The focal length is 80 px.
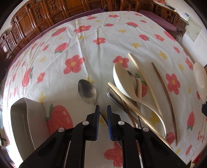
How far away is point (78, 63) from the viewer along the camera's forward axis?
17.2 centimetres

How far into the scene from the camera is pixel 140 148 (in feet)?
0.174

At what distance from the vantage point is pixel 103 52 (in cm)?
17.6

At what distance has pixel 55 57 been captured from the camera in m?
0.192

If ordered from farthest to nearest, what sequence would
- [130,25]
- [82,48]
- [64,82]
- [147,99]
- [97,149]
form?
[130,25] > [82,48] > [64,82] > [147,99] > [97,149]

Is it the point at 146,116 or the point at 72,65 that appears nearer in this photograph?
the point at 146,116

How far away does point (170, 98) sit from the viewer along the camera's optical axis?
125 millimetres

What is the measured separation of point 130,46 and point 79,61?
132mm

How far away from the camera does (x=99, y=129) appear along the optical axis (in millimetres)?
121

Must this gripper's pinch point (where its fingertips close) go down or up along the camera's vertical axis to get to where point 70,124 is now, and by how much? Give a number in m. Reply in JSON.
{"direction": "down", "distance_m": 0.033}

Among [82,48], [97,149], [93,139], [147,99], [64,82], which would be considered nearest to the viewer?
[93,139]

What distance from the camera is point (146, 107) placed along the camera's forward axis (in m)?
0.126

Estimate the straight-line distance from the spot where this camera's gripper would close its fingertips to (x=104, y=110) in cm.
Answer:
0.5

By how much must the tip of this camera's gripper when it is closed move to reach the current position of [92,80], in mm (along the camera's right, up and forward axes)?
(-20, 49, 22)

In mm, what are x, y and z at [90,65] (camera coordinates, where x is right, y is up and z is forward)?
(-27, 48, 166)

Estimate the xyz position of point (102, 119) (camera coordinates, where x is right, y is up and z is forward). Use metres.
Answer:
(-0.002, -0.054, 0.127)

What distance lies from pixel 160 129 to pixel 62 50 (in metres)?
0.315

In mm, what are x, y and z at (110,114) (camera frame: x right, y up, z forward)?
(9, -33, 96)

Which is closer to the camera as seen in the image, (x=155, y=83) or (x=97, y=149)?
(x=97, y=149)

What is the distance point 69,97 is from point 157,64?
21.0 cm

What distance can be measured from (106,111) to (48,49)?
292 mm

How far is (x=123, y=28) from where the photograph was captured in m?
0.214

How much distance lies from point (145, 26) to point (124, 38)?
0.162m

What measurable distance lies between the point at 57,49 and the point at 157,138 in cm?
30.7

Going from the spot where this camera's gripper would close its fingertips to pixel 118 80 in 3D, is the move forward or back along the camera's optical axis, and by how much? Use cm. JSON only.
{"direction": "back", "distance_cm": 2.7}

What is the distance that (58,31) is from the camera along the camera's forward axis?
0.869 ft

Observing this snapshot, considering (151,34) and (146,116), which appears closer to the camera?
(146,116)
